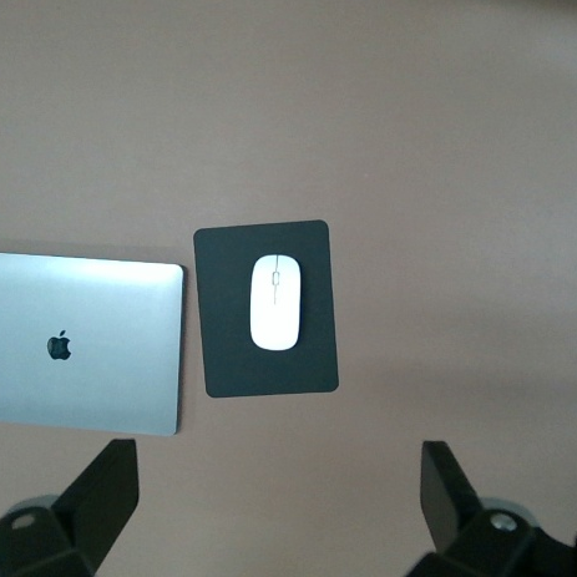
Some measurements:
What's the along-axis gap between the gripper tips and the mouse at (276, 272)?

Roughly 40.6 centimeters.

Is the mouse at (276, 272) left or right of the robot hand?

Left, that's it.

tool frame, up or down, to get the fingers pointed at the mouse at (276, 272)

Go up.

